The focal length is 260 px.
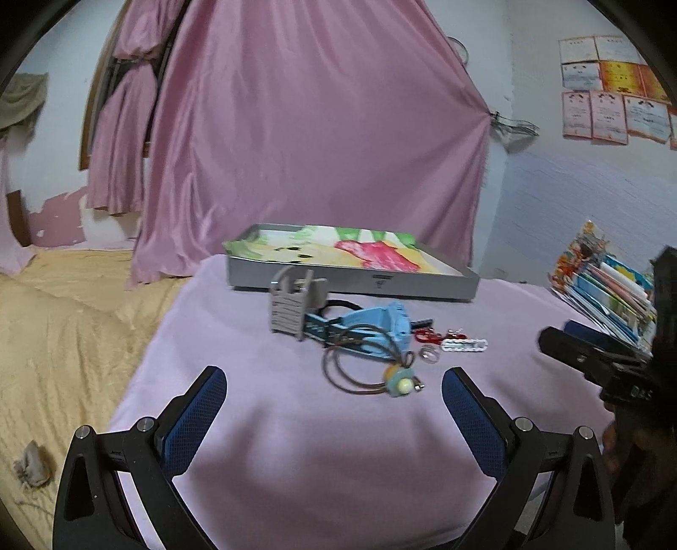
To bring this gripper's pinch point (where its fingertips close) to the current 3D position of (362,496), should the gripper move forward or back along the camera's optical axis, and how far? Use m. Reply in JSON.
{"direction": "back", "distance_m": 0.018}

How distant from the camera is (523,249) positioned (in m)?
1.119

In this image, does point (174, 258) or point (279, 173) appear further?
point (279, 173)

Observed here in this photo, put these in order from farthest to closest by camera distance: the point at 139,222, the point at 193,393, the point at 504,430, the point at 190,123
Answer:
the point at 139,222
the point at 190,123
the point at 193,393
the point at 504,430

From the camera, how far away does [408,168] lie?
1055 mm

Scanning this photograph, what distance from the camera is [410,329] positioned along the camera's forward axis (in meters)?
0.208

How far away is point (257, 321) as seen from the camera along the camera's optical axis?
0.250 m

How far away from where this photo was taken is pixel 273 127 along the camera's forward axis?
0.888 m

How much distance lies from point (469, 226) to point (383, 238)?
958 millimetres

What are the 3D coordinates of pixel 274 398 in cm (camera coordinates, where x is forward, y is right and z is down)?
(17.0, -4.2, 7.3)

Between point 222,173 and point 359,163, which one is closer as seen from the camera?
point 222,173

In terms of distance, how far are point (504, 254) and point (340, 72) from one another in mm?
1284

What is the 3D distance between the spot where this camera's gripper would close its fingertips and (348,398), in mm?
66

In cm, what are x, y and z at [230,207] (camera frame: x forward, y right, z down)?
(93.3, -41.2, -34.4)

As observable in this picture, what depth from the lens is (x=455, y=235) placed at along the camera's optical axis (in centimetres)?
123.7

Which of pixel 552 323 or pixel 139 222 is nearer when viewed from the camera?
pixel 552 323

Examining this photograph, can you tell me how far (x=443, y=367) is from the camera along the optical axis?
0.226 m

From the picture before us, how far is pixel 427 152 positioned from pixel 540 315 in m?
0.966

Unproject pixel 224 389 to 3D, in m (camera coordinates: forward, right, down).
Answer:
(0.102, -0.048, 0.042)

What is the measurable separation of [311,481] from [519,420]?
113 millimetres

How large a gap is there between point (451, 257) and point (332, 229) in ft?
3.276

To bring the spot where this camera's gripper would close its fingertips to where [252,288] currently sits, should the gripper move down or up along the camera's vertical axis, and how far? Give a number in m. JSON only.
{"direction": "up", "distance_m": 0.042}

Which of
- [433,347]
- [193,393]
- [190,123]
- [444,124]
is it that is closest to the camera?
[193,393]

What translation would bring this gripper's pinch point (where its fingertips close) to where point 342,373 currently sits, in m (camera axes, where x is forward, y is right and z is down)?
(0.074, 0.007, 0.029)

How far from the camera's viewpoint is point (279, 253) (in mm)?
433

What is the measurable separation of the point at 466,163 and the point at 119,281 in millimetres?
1696

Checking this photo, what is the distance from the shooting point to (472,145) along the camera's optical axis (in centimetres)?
101.4
